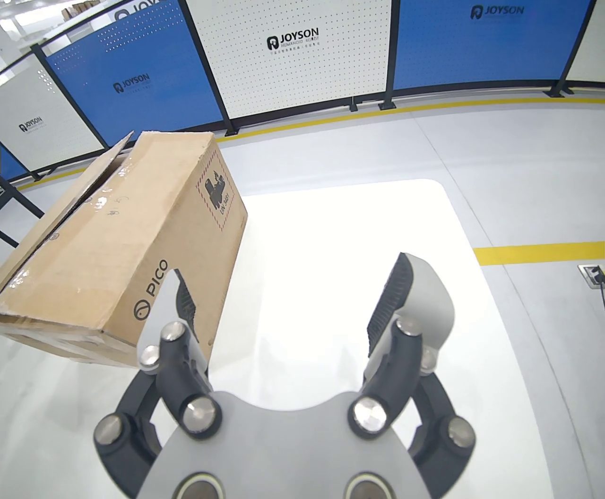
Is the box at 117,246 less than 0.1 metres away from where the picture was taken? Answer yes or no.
No.

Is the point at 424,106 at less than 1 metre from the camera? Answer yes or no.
No.

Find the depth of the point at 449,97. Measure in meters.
1.98 metres.

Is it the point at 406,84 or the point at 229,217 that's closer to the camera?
The point at 229,217.

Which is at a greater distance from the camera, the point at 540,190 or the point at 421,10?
The point at 421,10.

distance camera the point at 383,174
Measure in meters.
1.50 metres.

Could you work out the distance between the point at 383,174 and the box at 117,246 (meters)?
1.55 metres.

